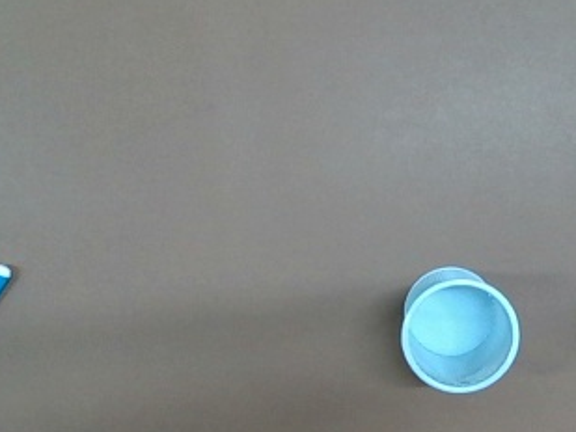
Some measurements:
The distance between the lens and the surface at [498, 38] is 61.8 cm.
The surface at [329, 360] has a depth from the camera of 64.6 cm.
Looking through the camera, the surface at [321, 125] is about 64.3 cm away.
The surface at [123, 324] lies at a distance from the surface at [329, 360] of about 19.0 cm.
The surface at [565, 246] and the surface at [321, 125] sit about 23.9 cm from each other.
